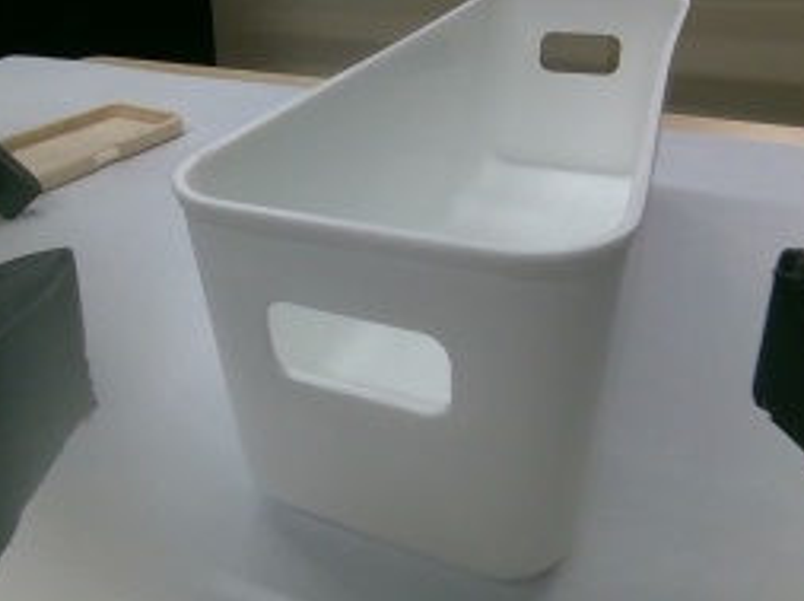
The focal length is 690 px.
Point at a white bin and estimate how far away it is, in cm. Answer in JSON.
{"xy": [430, 240], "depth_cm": 12.0}
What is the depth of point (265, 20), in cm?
179.5
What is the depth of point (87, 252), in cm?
32.8
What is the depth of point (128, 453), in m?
0.212
